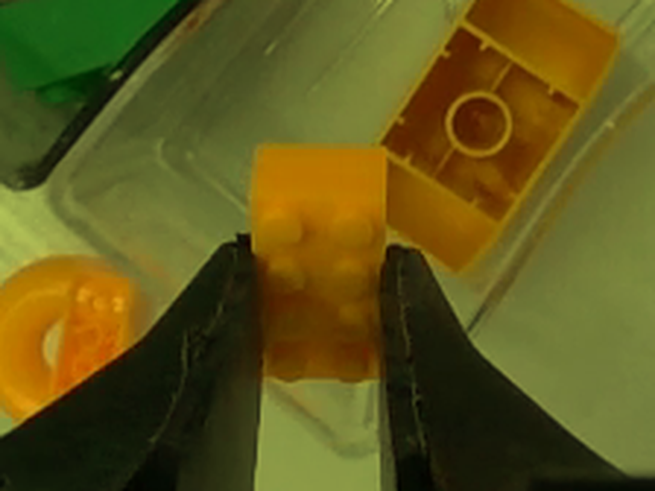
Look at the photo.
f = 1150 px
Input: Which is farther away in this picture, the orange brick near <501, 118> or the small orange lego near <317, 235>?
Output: the orange brick
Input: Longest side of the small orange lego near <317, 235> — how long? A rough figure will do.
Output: approx. 30 millimeters
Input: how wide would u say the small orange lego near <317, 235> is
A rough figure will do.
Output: approx. 15 millimeters
